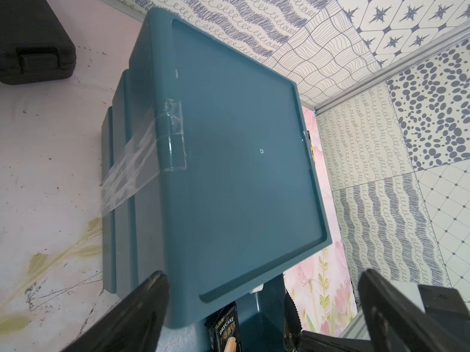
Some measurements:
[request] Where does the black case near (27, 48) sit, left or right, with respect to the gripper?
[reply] From what I can see, left.
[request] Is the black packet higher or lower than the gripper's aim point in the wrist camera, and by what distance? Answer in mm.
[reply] 185 mm down in the tool frame.
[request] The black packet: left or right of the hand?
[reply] For the black packet, it's left.
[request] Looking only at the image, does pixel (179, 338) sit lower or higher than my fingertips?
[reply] In the image, pixel (179, 338) appears lower than the fingertips.
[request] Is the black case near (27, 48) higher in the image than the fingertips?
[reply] Yes.
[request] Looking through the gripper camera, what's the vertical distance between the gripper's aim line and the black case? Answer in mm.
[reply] I'd say 98 mm up.
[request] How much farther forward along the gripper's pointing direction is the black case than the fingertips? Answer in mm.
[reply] 185 mm forward.
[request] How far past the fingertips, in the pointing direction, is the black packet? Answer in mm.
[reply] I'd say 78 mm.
